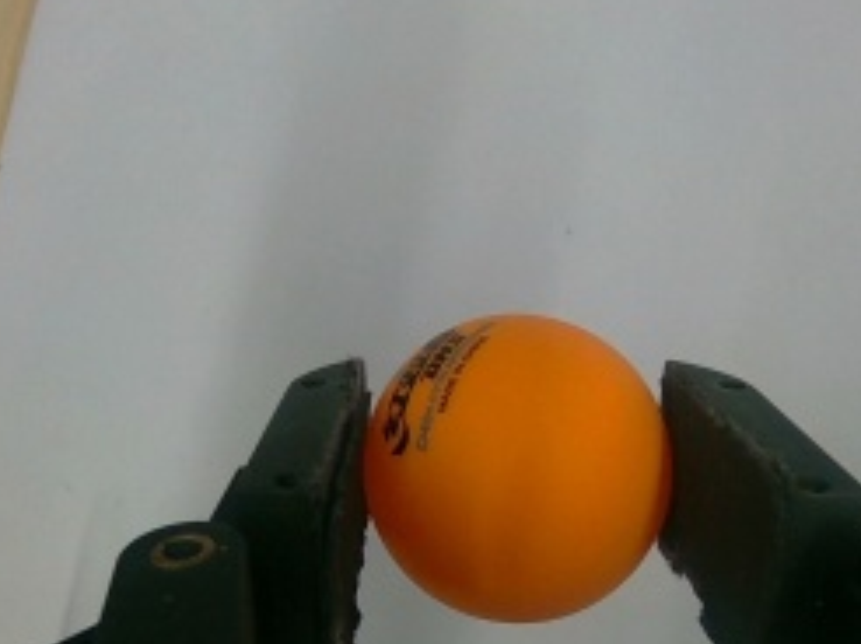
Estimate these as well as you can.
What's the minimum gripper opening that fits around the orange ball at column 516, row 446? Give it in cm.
That'd be about 3.3cm.
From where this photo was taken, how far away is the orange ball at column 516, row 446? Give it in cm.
Around 7.7cm.
